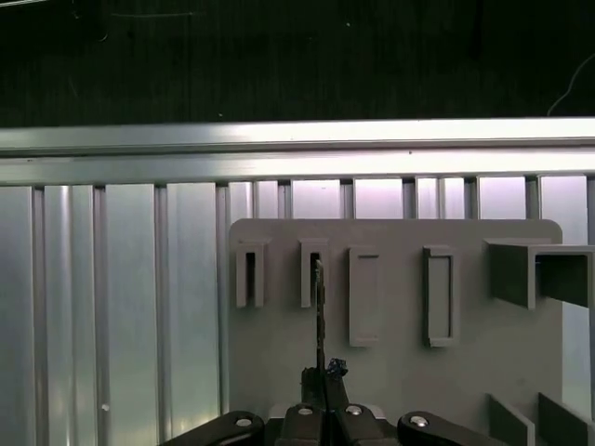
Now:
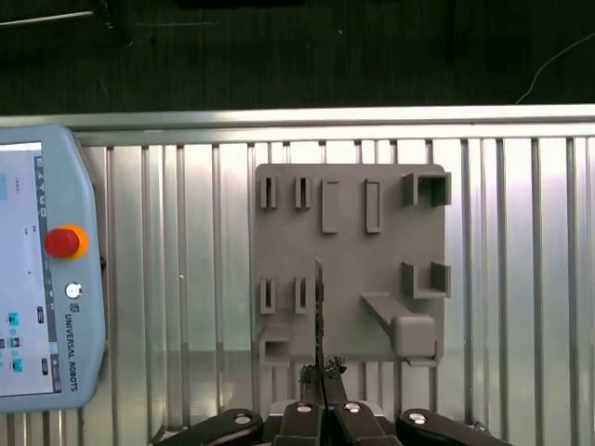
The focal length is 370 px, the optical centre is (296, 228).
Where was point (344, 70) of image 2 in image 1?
[353, 68]
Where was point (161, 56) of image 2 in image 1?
[139, 52]
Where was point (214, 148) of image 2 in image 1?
[158, 189]
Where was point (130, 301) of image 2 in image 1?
out of view
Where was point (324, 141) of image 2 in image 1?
[351, 179]
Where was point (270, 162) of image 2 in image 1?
[255, 215]
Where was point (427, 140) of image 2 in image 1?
[528, 177]
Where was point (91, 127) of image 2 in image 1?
out of view
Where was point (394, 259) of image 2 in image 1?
[475, 389]
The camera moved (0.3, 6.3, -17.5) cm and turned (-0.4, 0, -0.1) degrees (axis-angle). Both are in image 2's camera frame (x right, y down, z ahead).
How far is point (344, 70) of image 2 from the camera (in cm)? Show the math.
In image 1: (353, 68)
Lens distortion: small
Without the rotation = (353, 68) rotated by (0.4, 0, 0.1) degrees = (353, 65)
Disparity in x = 353 - 344 = 9 px, too small to triangulate
Depth ~ 120.1 cm
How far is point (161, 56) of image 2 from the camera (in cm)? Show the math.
In image 1: (139, 52)
Lens distortion: small
Without the rotation = (139, 52) rotated by (0.4, 0, 0.1) degrees = (139, 49)
Disparity in x = 139 - 161 = -22 px
Pixels from centre = 139 - 296 = -157 px
Depth = (focal length * move right - pixels from centre * move ahead) / disparity = (370 * 0.3 - (-157) * (-17.5)) / (-22) = (111 - 2747.5) / (-22) = -2636.5 / (-22) = 119.8 cm
